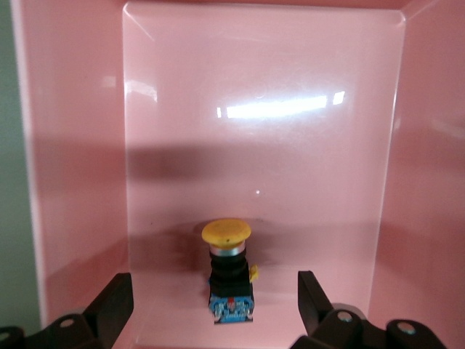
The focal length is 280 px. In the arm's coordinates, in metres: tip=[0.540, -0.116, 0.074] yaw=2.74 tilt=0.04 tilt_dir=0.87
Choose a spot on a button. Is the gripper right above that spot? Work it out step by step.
Button: pixel (229, 276)
Going straight down, the gripper lands at: (219, 246)
Offset right in the picture ≈ 0.006 m
Offset up in the picture ≈ -0.028 m
Picture right, in the arm's axes = (cos(yaw), sin(yaw)) = (cos(2.74), sin(2.74)) = (-0.920, 0.391)
Picture up, in the arm's axes = (-sin(yaw), cos(yaw)) = (-0.391, -0.920)
Move = offset right × picture right + offset up × picture up = 0.006 × (-0.920, 0.391) + (-0.028) × (-0.391, -0.920) = (0.005, 0.028) m
New position = tip + move = (0.540, -0.116) + (0.005, 0.028) = (0.545, -0.088) m
Length of the move = √(0.005² + 0.028²) = 0.028 m
Lined up (within 0.02 m)? 0.028 ≥ 0.02, so no
